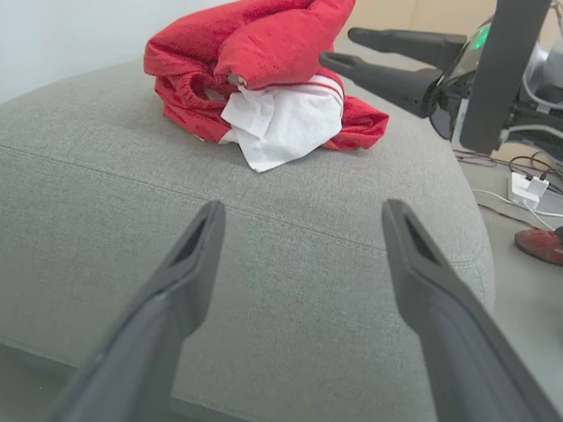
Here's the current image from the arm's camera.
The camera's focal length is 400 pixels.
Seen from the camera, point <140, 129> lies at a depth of 37.4 cm.
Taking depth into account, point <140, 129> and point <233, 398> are 26.8 cm apart.
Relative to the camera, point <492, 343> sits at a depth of 6.8 cm.
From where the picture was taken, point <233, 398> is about 37.2 cm away.
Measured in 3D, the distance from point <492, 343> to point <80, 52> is 73.4 cm.
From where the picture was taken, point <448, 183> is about 39.8 cm away.
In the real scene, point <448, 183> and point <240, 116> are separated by 22.1 cm, point to point.
